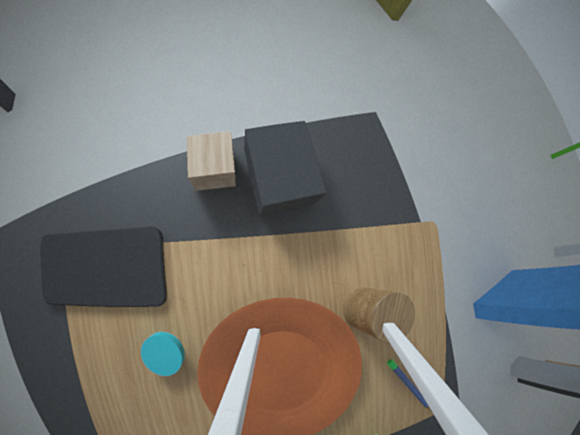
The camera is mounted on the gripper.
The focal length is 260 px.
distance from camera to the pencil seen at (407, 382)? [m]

0.241 metres.

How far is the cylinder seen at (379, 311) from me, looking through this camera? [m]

0.193 metres.

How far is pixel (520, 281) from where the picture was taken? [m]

1.114 metres.

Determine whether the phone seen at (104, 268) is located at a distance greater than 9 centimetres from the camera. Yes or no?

Yes.

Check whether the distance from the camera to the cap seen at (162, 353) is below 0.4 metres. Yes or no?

Yes.

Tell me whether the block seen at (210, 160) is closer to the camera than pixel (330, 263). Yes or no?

Yes.

